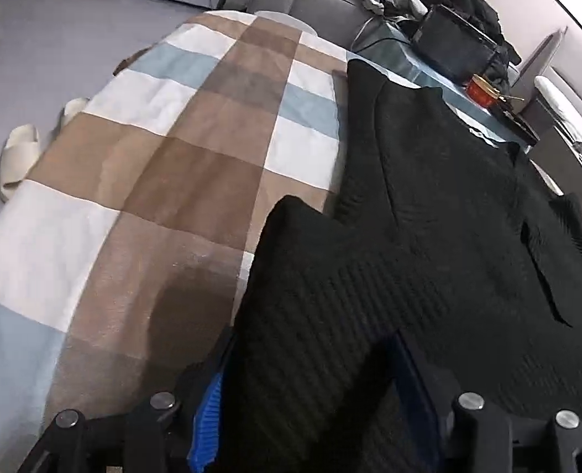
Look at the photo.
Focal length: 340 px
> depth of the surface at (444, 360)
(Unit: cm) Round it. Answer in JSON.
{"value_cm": 12}
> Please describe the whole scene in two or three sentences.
Dark fabric, part of it ribbed, lies across a surface with a checked covering in brown, white and pale blue. Dark gripper parts with round metallic fasteners are visible along the bottom edge, together with a small patch of bright blue. Various partly visible objects, including a small orange-red one, are gathered towards the top right.
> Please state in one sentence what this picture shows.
The picture shows dark cloth spread over a checked covering, viewed from just above a robotic or hand-held gripper.
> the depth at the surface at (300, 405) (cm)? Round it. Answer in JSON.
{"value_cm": 10}
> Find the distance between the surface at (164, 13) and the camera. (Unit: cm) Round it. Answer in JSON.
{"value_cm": 158}
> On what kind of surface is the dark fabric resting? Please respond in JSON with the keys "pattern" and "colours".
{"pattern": "checked", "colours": ["brown", "white", "pale blue"]}
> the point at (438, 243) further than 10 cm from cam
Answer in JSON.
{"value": true}
